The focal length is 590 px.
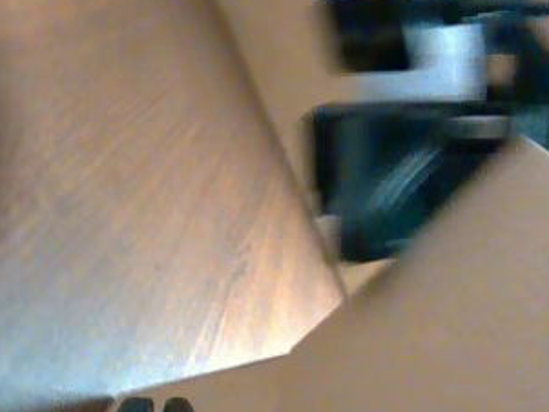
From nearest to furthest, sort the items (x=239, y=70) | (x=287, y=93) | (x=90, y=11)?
(x=90, y=11)
(x=239, y=70)
(x=287, y=93)

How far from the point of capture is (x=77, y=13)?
420 mm

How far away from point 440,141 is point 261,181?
0.49 metres

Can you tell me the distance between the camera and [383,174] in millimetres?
258

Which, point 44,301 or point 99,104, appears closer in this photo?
point 44,301

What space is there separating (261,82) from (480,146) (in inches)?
26.29

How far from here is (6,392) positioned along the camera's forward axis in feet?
0.77

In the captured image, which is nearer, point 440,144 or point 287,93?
point 440,144

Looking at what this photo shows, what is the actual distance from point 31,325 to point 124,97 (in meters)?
0.23

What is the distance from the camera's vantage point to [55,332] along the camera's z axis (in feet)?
0.91

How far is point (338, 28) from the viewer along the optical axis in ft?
0.93

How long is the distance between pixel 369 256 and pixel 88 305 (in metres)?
0.16

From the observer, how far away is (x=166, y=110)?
0.52m

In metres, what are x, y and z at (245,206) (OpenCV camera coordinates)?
(-0.034, 0.001, 0.647)

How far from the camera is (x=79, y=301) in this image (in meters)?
0.30

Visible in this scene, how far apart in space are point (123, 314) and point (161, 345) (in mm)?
44

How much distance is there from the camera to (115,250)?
14.11 inches

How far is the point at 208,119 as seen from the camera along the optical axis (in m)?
0.63

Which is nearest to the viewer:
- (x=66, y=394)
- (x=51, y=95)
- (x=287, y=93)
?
(x=66, y=394)

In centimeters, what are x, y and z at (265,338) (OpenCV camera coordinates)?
(-1.1, 12.6, 56.8)

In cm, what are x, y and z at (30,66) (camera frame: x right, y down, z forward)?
(-14.6, -8.4, 33.7)

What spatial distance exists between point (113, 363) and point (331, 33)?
20.5 centimetres

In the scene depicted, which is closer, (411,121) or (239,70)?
(411,121)
